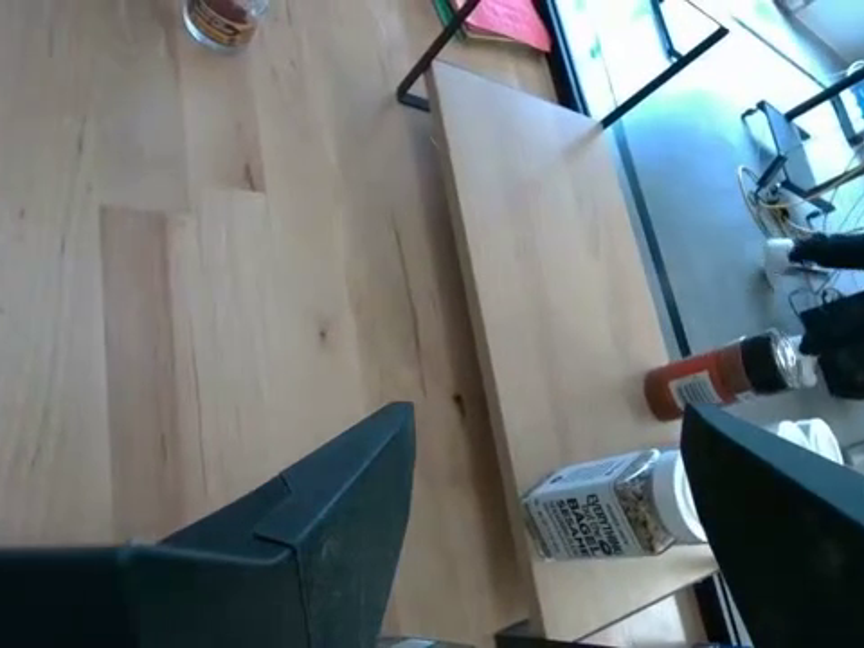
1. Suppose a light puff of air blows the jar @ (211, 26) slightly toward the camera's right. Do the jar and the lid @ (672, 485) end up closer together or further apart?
Closer together.
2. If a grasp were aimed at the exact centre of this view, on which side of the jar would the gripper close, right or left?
Right.
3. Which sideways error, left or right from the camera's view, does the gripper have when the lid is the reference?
Left.
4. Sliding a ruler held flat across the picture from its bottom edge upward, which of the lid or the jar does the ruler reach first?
The lid.
